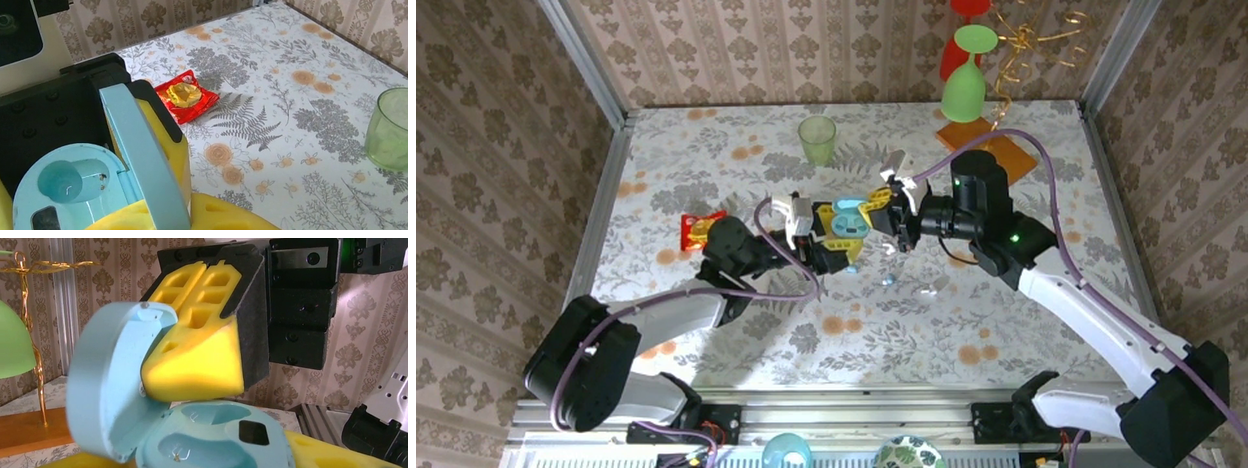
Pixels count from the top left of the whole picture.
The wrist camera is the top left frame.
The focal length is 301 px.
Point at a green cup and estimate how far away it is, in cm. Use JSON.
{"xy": [394, 127], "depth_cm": 35.4}
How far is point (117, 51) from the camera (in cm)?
69.0
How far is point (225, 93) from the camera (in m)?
0.553
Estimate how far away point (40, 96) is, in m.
0.142
